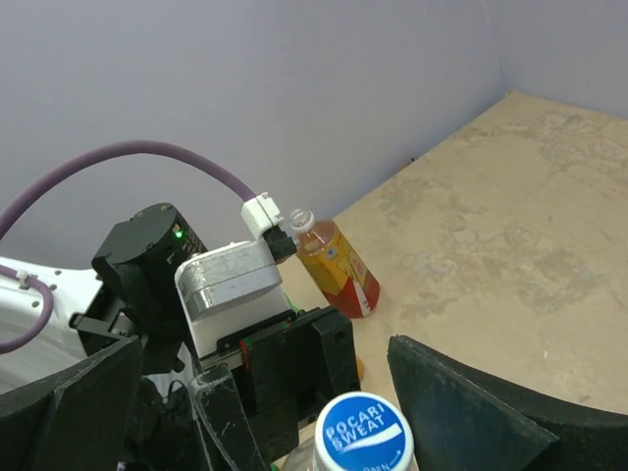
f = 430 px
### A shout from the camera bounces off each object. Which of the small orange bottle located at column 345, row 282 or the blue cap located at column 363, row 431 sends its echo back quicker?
the blue cap

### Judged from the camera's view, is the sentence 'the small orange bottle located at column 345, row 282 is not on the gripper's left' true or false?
true

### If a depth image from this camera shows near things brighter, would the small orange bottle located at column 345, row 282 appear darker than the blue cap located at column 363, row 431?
yes

